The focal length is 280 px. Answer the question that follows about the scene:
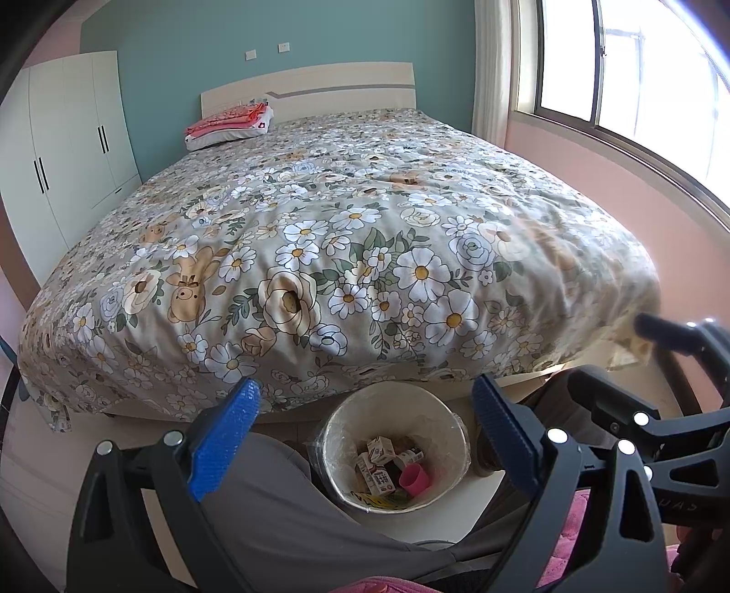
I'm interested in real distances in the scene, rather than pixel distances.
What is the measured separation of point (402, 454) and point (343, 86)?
2.38 m

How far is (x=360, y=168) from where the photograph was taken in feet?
2.29

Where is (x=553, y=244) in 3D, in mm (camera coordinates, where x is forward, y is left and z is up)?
(397, -317, 101)

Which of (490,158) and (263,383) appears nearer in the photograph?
(263,383)

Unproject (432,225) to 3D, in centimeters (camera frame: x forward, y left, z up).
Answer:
(40.6, -9.7, 11.9)

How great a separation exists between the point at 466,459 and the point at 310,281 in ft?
1.23

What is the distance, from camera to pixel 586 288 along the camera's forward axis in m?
0.37

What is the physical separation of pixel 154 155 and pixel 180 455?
2.99 metres

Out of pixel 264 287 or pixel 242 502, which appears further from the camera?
pixel 264 287

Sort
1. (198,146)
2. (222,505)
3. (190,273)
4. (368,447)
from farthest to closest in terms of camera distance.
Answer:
(198,146)
(368,447)
(190,273)
(222,505)

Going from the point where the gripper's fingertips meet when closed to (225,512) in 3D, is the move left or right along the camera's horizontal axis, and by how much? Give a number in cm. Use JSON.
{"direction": "left", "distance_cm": 13.6}

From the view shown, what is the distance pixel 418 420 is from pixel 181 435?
55.1 cm

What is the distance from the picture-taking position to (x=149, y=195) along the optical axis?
873 mm

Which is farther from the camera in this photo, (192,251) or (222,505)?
(192,251)

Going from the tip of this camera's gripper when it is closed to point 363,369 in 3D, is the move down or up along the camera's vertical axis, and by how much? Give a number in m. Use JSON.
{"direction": "down", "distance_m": 0.060}

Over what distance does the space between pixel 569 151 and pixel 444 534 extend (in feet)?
6.15

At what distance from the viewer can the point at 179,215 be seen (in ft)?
1.84

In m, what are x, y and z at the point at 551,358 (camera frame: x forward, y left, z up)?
(0.472, -0.373, -0.111)

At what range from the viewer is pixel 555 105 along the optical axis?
1.25 meters

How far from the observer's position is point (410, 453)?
606mm

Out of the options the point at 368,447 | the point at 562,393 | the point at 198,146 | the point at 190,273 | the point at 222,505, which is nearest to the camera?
the point at 222,505

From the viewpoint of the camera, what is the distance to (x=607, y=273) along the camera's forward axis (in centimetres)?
37.2

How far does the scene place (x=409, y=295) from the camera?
1.174 ft

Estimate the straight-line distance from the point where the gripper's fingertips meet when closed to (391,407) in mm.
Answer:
466

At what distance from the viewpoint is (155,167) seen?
73.43 inches

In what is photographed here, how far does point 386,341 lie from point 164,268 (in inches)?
15.52

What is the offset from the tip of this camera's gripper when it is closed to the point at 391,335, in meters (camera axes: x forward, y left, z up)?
(0.230, -0.030, -0.006)
